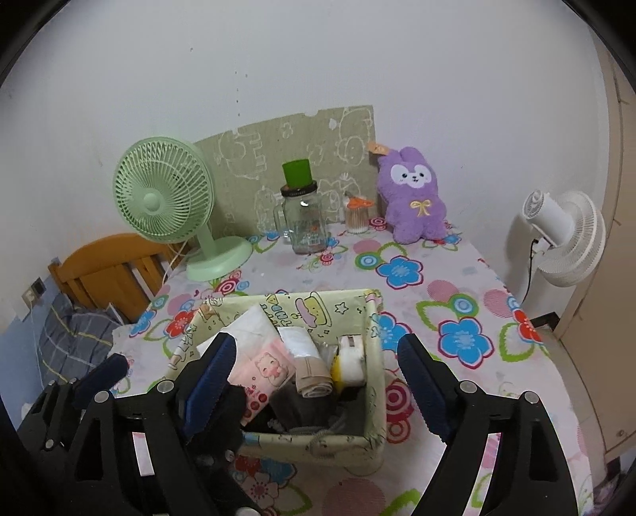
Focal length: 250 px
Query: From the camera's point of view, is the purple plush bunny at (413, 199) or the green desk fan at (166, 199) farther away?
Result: The purple plush bunny lies farther out.
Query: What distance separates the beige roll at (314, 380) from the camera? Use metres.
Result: It's 0.185 metres away.
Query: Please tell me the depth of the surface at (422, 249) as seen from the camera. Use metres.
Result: 0.447 metres or so.
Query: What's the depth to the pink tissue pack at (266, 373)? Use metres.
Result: 0.212 metres or so.
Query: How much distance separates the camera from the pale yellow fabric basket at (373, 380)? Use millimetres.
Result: 161 millimetres from the camera.
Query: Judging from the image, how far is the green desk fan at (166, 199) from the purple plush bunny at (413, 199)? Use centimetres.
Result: It's about 45.4 centimetres.
